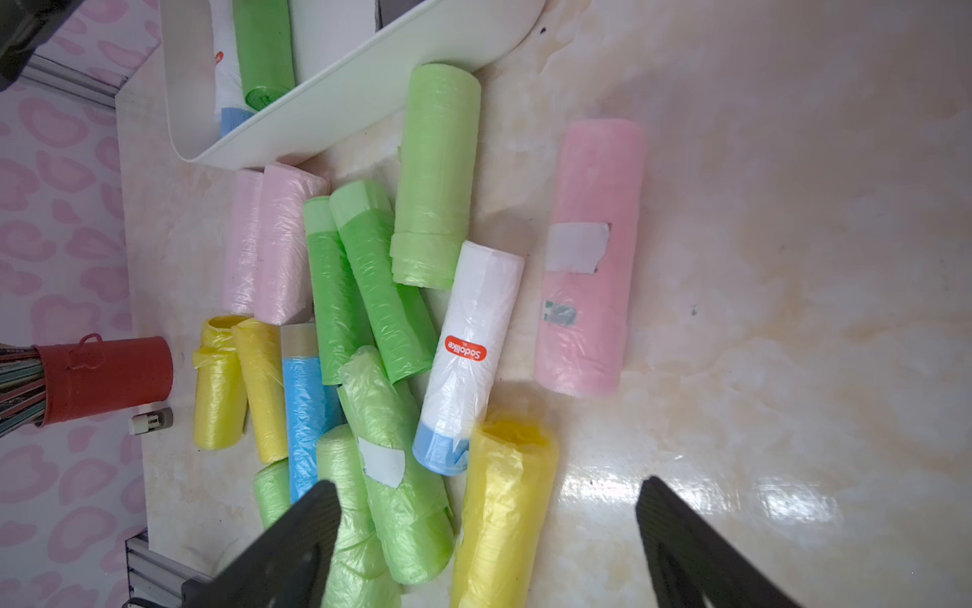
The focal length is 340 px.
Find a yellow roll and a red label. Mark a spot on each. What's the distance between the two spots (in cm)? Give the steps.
Yellow roll: pixel (514, 450), depth: about 20.0 cm
Red label: pixel (457, 347), depth: about 21.9 cm
Offset in the image plane: about 6.5 cm
Depth offset = 21.9 - 20.0 = 1.9 cm
Distance = sqrt(offset in the image plane^2 + depth offset^2) = sqrt(6.5^2 + 1.9^2) = 6.8 cm
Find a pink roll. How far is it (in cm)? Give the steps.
Location: (582, 334)
Edge pixels: (545, 252), (632, 261)
Apparent size = sqrt((632 - 545)^2 + (261 - 252)^2) = 87 px
Physical size: about 4.5 cm
Distance from the camera = focal length * physical size / apparent size = 340 * 4.5 / 87 = 17.6 cm
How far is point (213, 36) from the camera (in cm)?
34.4
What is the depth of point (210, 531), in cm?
45.4
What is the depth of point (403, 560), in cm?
23.9
